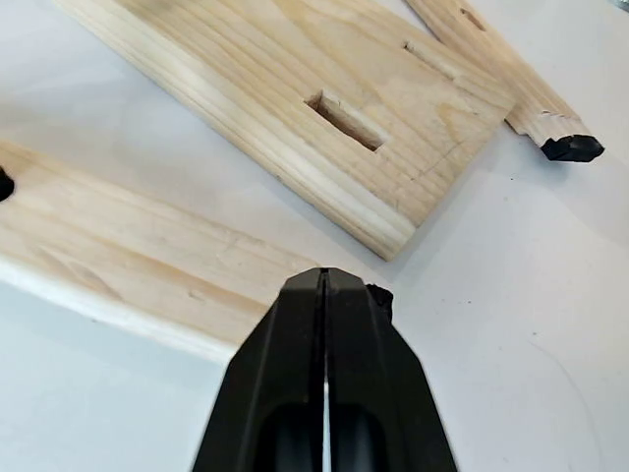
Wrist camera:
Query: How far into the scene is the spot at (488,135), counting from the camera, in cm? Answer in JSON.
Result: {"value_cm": 14.9}
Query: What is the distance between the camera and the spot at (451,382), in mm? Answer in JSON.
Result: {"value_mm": 111}
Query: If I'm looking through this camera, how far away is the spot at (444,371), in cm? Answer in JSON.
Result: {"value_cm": 11.3}
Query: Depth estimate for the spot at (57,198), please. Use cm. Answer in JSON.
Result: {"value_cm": 10.1}
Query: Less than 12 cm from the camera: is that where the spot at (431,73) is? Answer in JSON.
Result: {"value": false}
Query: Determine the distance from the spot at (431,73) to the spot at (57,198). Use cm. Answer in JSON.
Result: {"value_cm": 17.9}
